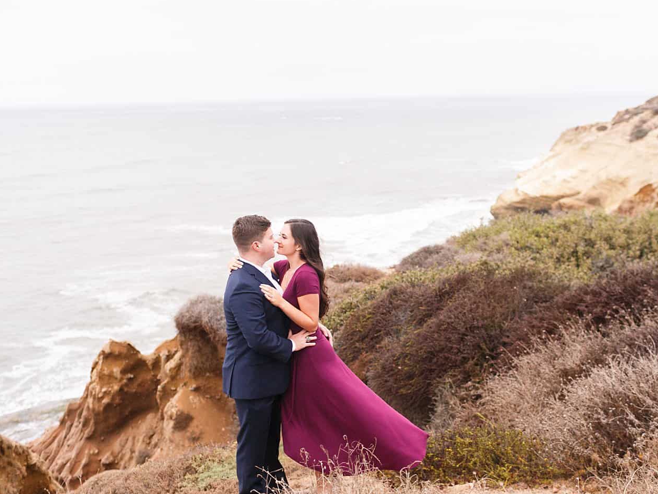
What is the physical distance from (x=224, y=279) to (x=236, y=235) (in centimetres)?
2268

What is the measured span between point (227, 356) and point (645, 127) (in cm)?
2395

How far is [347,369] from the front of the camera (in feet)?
16.0

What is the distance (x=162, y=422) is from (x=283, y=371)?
814 cm

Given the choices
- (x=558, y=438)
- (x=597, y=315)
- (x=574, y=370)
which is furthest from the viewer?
(x=597, y=315)

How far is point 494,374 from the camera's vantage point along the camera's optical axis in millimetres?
7191

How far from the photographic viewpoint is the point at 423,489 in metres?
4.63

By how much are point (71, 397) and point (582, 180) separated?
19.6 meters

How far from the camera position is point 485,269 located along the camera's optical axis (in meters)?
9.56

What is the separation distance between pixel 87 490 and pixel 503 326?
573cm

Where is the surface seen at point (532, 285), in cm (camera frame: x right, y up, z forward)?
(302, -57, 865)

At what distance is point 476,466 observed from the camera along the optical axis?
533 centimetres

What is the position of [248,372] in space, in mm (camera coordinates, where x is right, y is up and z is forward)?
(-620, -965, 4538)

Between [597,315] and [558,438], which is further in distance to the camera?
[597,315]

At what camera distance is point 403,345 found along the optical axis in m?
8.06

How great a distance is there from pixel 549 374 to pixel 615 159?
62.1 ft

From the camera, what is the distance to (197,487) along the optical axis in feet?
21.2

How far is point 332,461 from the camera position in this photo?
4.62 metres

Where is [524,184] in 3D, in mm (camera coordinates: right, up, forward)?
(8563, 2734, 25628)

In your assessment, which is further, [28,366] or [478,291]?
[28,366]

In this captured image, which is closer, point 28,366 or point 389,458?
point 389,458

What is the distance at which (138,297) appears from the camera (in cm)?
2477

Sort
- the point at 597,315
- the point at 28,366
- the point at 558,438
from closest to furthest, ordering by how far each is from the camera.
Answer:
the point at 558,438 → the point at 597,315 → the point at 28,366
